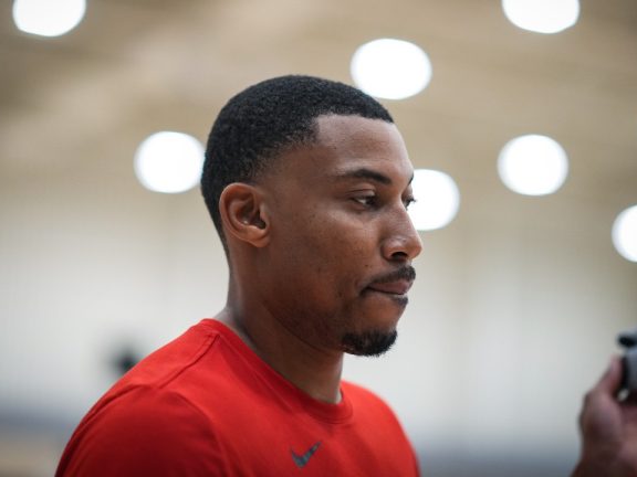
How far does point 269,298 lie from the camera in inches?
52.1

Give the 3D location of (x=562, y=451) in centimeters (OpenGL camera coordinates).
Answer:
(129, -113, -480)

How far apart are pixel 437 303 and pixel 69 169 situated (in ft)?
6.41

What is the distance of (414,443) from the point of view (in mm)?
4485

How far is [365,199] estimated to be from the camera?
1304 millimetres

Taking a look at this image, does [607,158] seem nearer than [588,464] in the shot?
No

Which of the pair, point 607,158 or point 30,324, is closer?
point 30,324

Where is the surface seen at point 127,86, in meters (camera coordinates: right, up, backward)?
(-0.86, 0.68, -4.05)

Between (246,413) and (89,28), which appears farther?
(89,28)

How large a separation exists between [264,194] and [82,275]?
277 cm

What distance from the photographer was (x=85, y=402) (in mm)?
3838

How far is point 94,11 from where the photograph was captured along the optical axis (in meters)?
3.82

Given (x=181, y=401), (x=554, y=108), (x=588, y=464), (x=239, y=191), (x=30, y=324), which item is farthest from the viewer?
(x=554, y=108)

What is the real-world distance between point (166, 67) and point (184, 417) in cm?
320

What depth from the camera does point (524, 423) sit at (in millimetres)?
4777

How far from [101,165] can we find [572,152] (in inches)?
99.2

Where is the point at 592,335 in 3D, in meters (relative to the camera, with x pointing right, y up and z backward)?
(1.50, -0.53, -4.98)

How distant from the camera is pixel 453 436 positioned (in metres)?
4.58

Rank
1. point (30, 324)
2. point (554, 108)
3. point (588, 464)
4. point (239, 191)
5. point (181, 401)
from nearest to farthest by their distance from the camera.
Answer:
point (181, 401), point (239, 191), point (588, 464), point (30, 324), point (554, 108)

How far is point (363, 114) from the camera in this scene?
4.51 ft

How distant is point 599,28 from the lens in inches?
173

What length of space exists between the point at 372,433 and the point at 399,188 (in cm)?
39

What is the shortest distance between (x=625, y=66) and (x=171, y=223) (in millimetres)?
2466
